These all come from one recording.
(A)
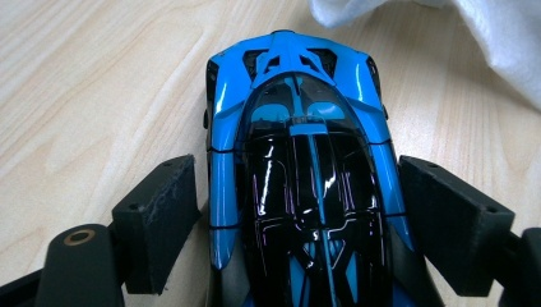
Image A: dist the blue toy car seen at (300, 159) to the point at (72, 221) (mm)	93
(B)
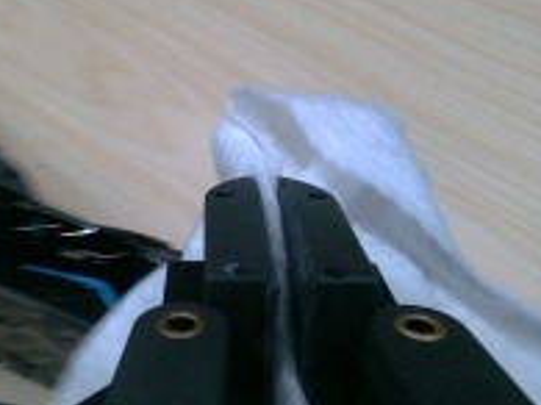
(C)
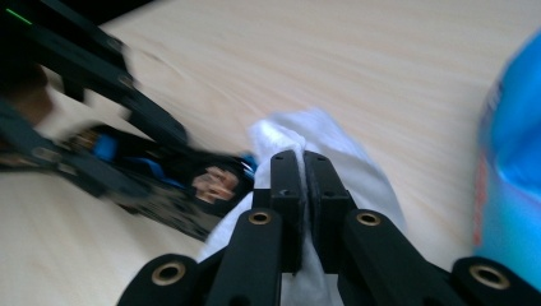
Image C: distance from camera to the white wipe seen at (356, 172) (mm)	114
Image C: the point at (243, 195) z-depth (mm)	109
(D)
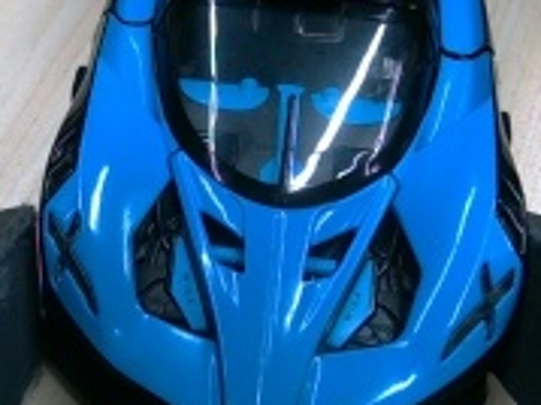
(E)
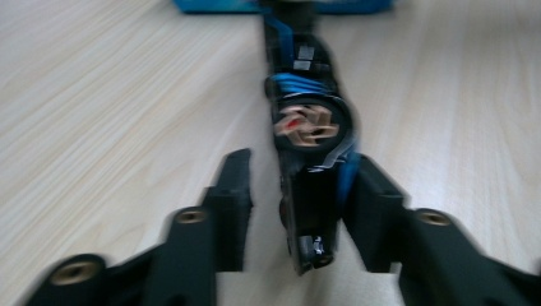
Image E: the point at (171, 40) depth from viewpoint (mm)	240
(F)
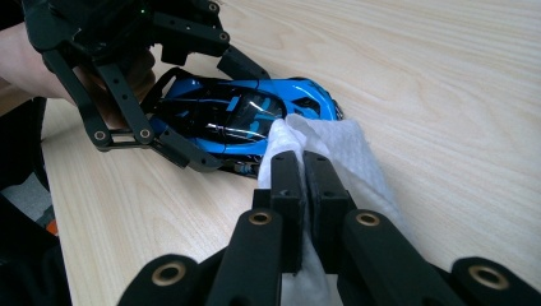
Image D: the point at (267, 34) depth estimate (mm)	91
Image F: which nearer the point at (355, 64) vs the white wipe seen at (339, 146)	white wipe seen at (339, 146)
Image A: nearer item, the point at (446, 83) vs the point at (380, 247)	point at (380, 247)
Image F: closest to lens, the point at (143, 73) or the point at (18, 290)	point at (143, 73)
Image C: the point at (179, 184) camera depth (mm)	117
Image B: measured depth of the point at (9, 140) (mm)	228
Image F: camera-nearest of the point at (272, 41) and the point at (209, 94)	point at (209, 94)
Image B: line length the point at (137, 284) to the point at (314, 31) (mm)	200
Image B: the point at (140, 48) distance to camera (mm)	267
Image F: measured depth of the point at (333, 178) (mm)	84
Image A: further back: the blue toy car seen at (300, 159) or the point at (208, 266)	point at (208, 266)
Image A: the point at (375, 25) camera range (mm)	150
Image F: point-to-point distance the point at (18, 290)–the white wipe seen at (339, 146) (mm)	346
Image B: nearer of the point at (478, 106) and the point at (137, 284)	point at (137, 284)
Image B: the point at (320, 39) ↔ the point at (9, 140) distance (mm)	141
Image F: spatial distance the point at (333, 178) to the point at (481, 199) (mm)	91
